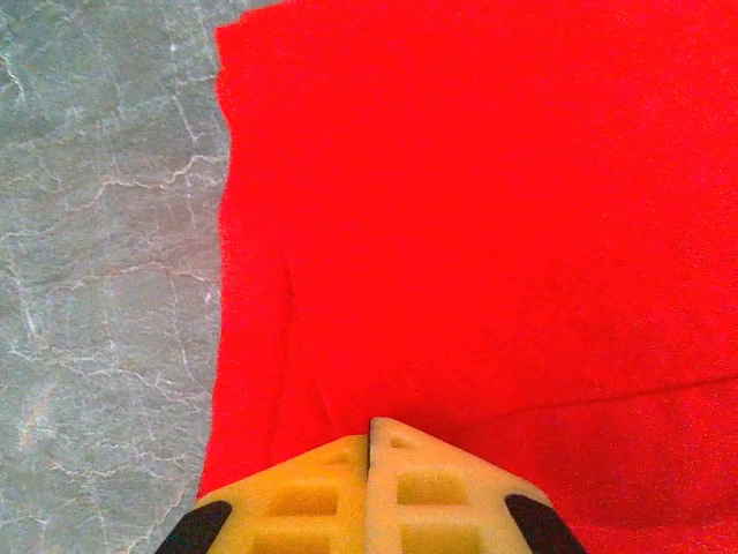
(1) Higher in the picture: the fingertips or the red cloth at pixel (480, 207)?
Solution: The red cloth at pixel (480, 207).
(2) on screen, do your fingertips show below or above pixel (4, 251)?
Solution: Below.
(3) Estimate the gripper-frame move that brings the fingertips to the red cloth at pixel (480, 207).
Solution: Right: 23 millimeters, up: 44 millimeters and forward: 23 millimeters.
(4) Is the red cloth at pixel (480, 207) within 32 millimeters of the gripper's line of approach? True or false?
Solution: False.
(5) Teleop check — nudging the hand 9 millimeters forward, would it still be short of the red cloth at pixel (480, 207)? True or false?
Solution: True.
